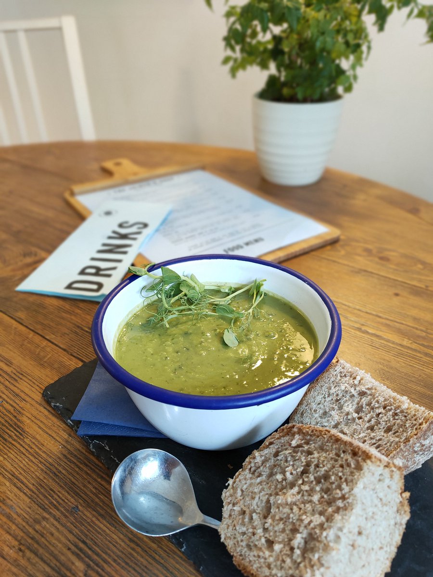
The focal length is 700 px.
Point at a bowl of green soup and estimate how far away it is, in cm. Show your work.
Location: (216, 346)
Edge pixels: (93, 346), (339, 343)
Apparent size = sqrt((339 - 93)^2 + (346 - 343)^2) = 246 px
True size ≈ 15.9 cm
Depth = focal length * true size / apparent size = 700 * 15.9 / 246 = 45.2 cm
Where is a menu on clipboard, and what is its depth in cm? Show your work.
Location: (213, 217)
Edge pixels: (68, 198), (334, 240)
Apparent size = sqrt((334 - 68)^2 + (240 - 198)^2) = 269 px
True size ≈ 27.9 cm
Depth = focal length * true size / apparent size = 700 * 27.9 / 269 = 72.6 cm
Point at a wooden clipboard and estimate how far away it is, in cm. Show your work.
Location: (141, 174)
Edge pixels: (71, 185), (335, 241)
Apparent size = sqrt((335 - 71)^2 + (241 - 185)^2) = 270 px
True size ≈ 31.3 cm
Depth = focal length * true size / apparent size = 700 * 31.3 / 270 = 81.1 cm
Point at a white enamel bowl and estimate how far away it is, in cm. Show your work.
Location: (230, 408)
Edge pixels: (116, 379), (339, 329)
Apparent size = sqrt((339 - 116)^2 + (379 - 329)^2) = 229 px
True size ≈ 13.8 cm
Depth = focal length * true size / apparent size = 700 * 13.8 / 229 = 42.2 cm
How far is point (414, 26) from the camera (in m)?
1.044
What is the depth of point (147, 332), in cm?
47.1
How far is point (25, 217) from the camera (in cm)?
75.5
